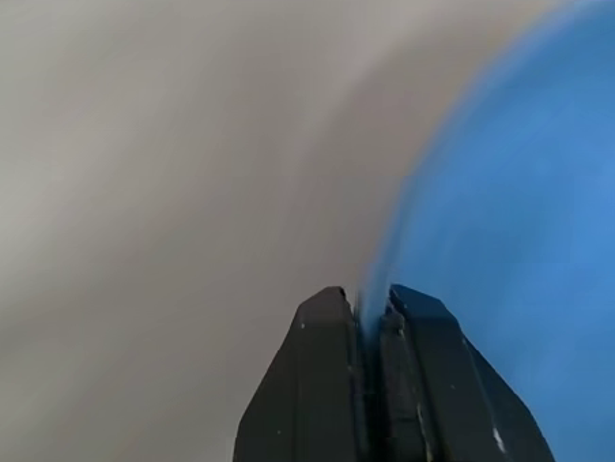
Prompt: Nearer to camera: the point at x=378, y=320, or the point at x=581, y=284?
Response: The point at x=378, y=320.

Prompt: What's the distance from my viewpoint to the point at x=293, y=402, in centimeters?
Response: Roughly 7 cm.

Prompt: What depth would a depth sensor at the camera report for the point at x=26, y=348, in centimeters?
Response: Roughly 13 cm.

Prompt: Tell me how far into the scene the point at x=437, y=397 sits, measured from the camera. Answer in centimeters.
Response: Roughly 6 cm.

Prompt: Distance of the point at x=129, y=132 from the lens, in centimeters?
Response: Roughly 14 cm.

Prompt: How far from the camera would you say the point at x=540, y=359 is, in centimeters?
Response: Roughly 12 cm.

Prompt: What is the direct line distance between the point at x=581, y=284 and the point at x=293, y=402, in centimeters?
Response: Roughly 9 cm.

